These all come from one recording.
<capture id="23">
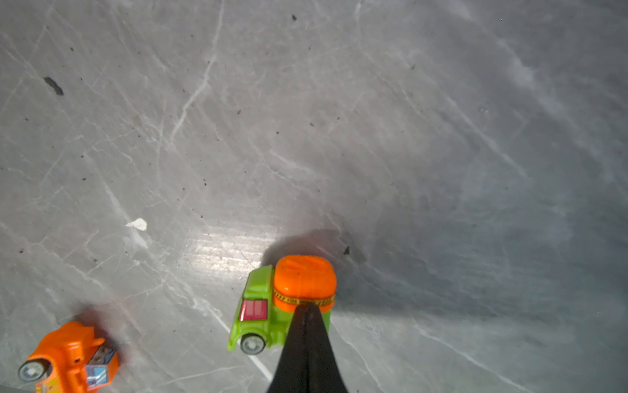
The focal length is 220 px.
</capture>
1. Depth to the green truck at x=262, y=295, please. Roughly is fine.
Approximately 101 millimetres.
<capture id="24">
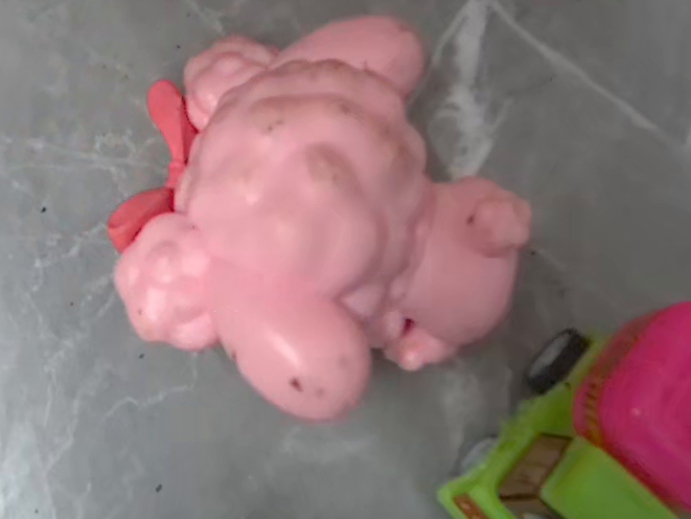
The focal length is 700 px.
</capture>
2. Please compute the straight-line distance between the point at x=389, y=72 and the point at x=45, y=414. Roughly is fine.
Approximately 92 millimetres.
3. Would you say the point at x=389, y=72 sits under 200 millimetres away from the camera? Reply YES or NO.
YES.
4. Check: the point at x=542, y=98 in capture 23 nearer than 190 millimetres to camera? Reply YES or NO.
YES.
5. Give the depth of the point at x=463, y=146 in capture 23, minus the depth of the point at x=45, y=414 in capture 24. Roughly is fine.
-26 millimetres.
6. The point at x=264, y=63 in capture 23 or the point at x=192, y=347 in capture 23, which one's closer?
The point at x=264, y=63 in capture 23.
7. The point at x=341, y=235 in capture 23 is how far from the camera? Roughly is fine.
Approximately 120 millimetres.
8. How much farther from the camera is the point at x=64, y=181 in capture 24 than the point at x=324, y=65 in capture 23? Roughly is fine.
32 millimetres.
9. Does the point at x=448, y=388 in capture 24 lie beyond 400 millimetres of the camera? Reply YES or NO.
NO.
